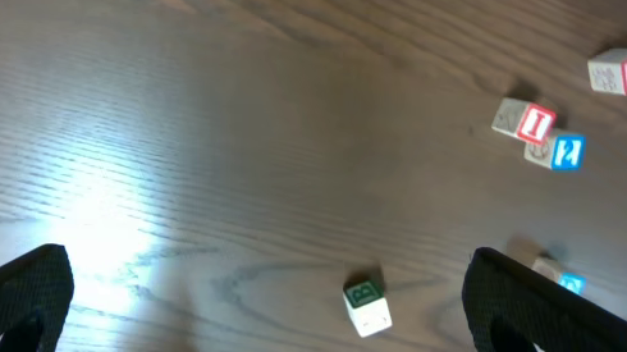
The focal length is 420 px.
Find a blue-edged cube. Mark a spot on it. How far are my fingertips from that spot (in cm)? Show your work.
Where the fingertips would meet: pixel (259, 269), depth ≈ 9.5 cm
Blue-edged cube: pixel (558, 154), depth ≈ 35.4 cm
Forward = object depth - fingertip depth = 35.4 - 9.5 = 25.9 cm
Right of the fingertips ≈ 25.4 cm
Down from the fingertips ≈ -0.6 cm
Total distance = sqrt(forward^2 + right^2 + down^2) = sqrt(25.9^2 + 25.4^2 + (-0.6)^2) = 36.3 cm
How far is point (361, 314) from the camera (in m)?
0.353
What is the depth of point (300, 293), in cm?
37.4
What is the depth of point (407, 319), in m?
0.402
